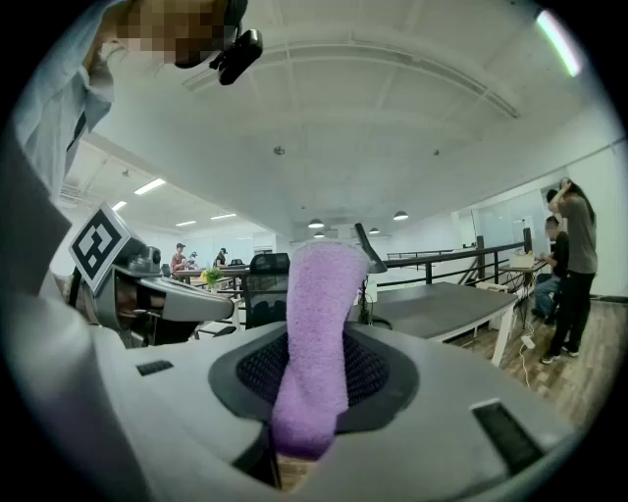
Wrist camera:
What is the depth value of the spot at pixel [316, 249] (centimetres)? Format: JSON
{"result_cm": 9.8}
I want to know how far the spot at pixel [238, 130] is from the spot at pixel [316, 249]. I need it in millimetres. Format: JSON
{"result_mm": 3105}
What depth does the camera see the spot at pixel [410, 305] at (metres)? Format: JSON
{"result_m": 0.809}
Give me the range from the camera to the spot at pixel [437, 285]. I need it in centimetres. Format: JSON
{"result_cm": 112.0}
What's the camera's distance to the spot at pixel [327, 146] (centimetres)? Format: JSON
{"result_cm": 270.8}
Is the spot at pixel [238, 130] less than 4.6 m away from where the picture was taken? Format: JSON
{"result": true}
